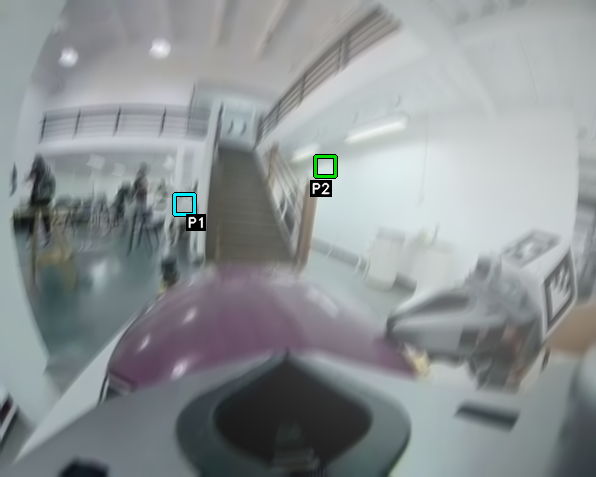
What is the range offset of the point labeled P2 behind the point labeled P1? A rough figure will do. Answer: Around 2.4m
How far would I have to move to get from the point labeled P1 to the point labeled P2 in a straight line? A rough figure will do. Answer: Around 3.5m
